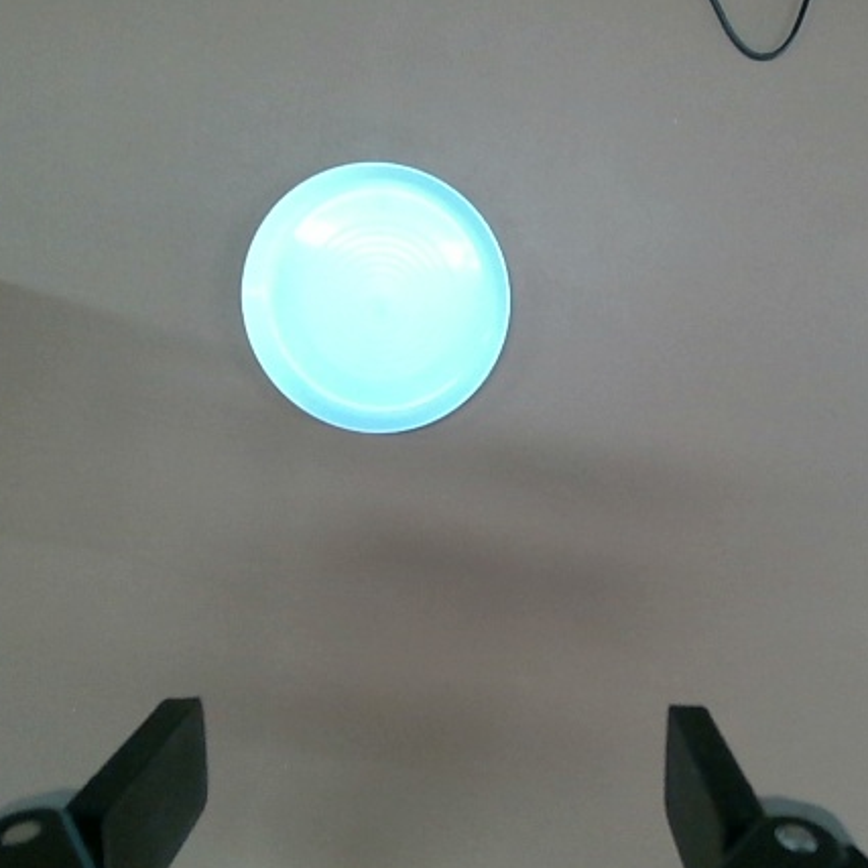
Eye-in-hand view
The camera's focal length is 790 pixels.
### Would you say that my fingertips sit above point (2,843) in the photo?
Yes.

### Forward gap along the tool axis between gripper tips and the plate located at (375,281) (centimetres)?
41.0 centimetres.

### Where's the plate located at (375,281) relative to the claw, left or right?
Left.

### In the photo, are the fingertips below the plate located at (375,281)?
Yes.

